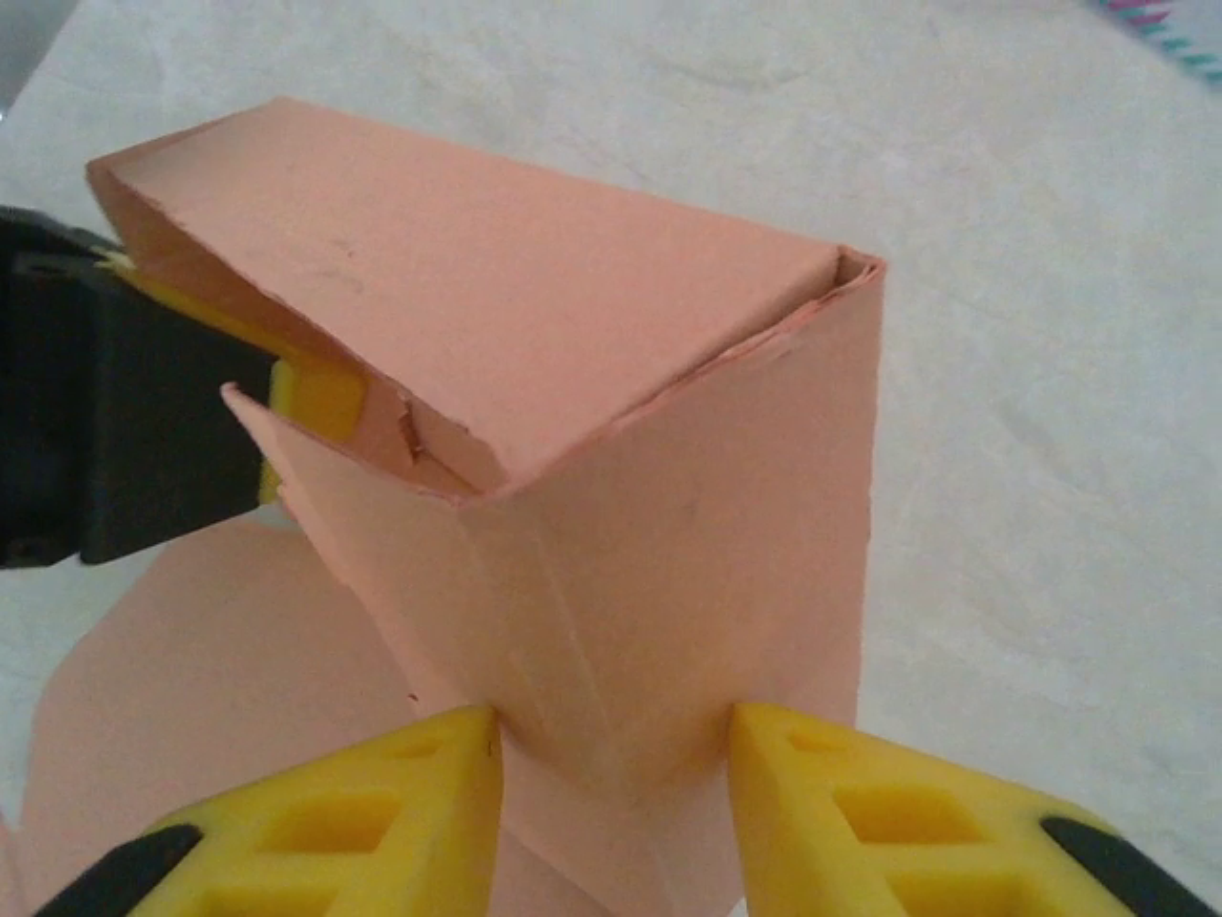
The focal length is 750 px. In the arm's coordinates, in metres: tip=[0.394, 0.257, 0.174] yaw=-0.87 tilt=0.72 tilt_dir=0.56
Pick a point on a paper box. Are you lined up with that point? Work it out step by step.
Paper box: at (524, 558)
Going straight down, the gripper lands at: (614, 744)
Gap right in the image ≈ -0.012 m
Gap up in the image ≈ 0.018 m
Image right, in the arm's axes = (cos(yaw), sin(yaw)) = (cos(-0.87), sin(-0.87)) = (0.645, -0.764)
Image up, in the arm's axes = (-sin(yaw), cos(yaw)) = (0.764, 0.645)
Move = gap right × image right + gap up × image up = -0.012 × (0.645, -0.764) + 0.018 × (0.764, 0.645) = (0.006, 0.021) m
Target = tip + move = (0.394, 0.257) + (0.006, 0.021) = (0.400, 0.278) m
Distance to move = √(0.006² + 0.021²) = 0.022 m
Lined up (within 0.02 m)? 0.022 ≥ 0.02, so no
